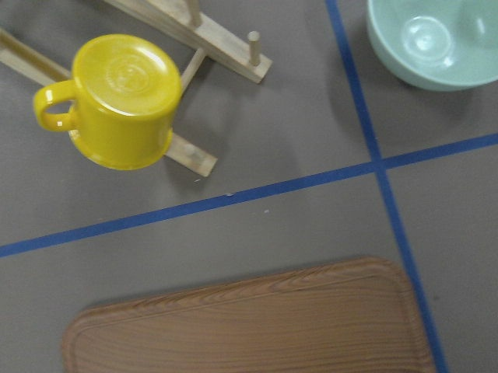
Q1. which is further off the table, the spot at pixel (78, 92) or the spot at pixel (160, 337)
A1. The spot at pixel (78, 92).

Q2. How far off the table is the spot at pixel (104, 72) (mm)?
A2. Approximately 112 millimeters.

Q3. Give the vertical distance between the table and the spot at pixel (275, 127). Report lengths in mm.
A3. Approximately 0 millimeters.

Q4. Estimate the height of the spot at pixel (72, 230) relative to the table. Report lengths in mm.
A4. Approximately 0 millimeters.

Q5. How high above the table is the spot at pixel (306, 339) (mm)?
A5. Approximately 15 millimeters.

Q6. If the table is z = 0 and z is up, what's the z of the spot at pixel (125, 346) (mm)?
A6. Approximately 15 millimeters.

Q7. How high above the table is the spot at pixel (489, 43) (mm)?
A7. Approximately 32 millimeters.

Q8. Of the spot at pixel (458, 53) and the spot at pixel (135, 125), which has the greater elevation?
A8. The spot at pixel (135, 125).

